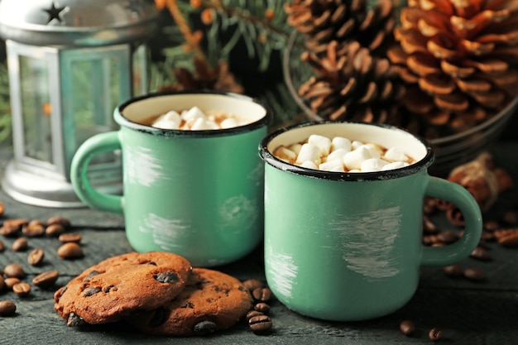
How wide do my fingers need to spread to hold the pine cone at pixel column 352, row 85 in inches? 2.4 inches
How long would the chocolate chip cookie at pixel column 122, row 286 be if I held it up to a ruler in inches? 2.8 inches
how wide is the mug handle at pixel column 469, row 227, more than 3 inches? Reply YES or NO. NO
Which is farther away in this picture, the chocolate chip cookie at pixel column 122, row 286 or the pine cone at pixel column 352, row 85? The pine cone
